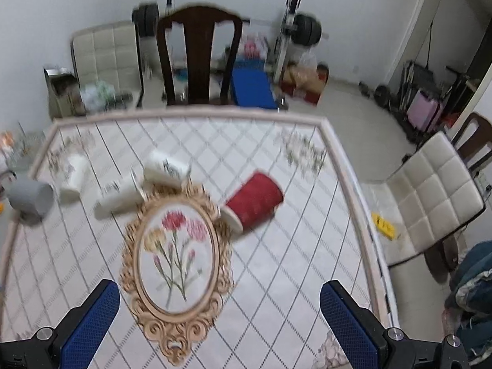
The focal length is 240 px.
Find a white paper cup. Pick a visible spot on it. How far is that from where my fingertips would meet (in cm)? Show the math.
Where the fingertips would meet: pixel (221, 279), depth: about 12.9 cm
White paper cup: pixel (163, 170), depth: about 49.3 cm
Forward = object depth - fingertip depth = 49.3 - 12.9 = 36.4 cm
Right of the fingertips: about -11.8 cm
Down from the fingertips: about -12.5 cm
Total distance = sqrt(forward^2 + right^2 + down^2) = sqrt(36.4^2 + (-11.8)^2 + (-12.5)^2) = 40.3 cm
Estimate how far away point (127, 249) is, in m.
0.460
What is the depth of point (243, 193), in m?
0.466
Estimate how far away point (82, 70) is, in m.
1.091
